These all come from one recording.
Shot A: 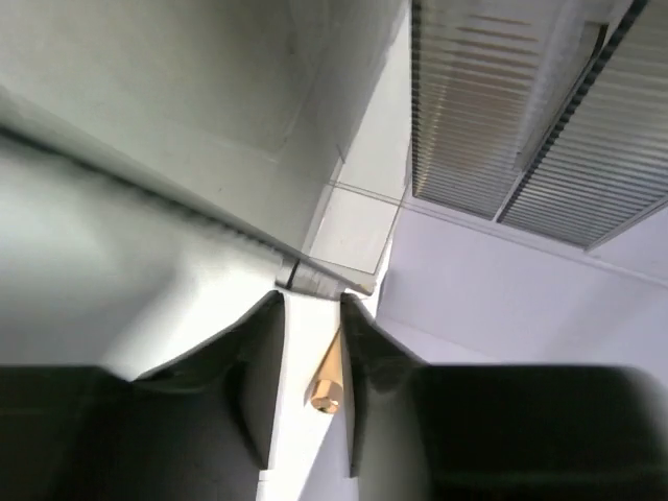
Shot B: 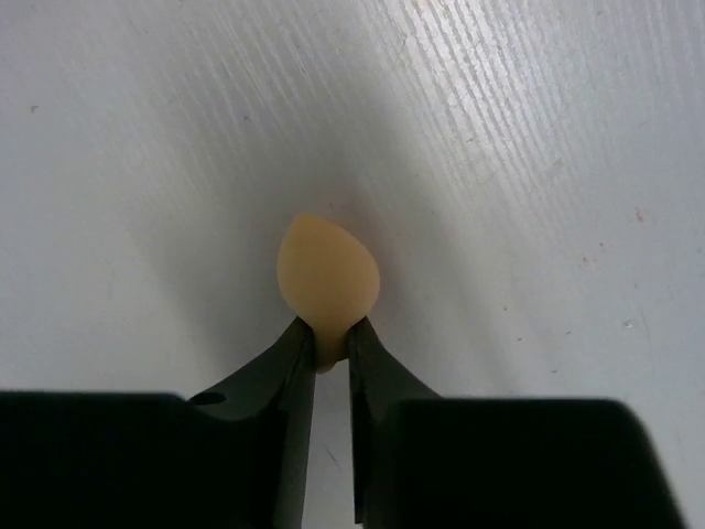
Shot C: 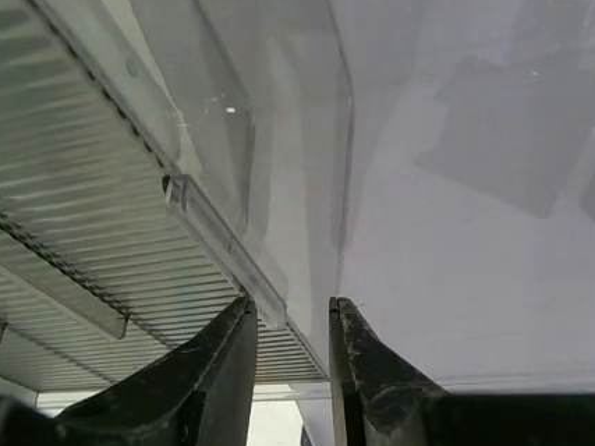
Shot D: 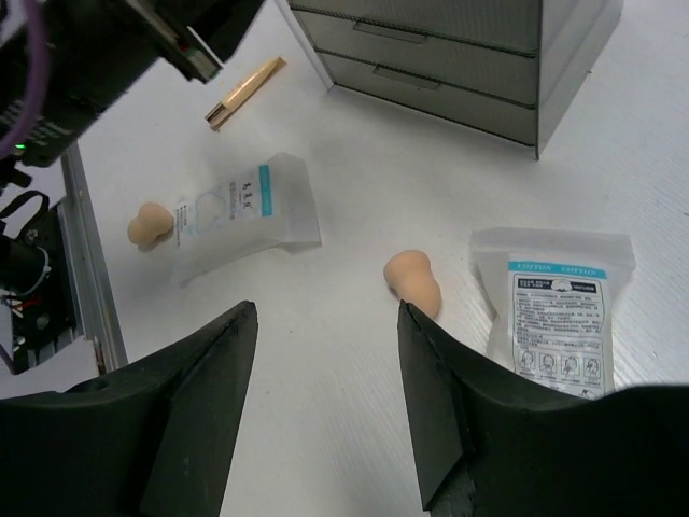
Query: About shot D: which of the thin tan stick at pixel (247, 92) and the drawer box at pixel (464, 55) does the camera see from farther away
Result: The thin tan stick
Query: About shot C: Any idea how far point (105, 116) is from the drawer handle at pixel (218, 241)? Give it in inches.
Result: 1.6 inches
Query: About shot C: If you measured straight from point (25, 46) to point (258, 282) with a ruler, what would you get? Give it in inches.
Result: 3.2 inches
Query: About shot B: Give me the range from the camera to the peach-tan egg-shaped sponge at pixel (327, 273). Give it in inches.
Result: 5.1 inches
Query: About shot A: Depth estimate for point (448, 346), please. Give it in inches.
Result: 33.1 inches
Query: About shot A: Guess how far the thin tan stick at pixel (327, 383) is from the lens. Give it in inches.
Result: 17.3 inches
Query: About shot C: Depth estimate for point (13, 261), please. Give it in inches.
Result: 5.7 inches
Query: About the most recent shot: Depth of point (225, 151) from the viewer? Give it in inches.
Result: 20.2 inches
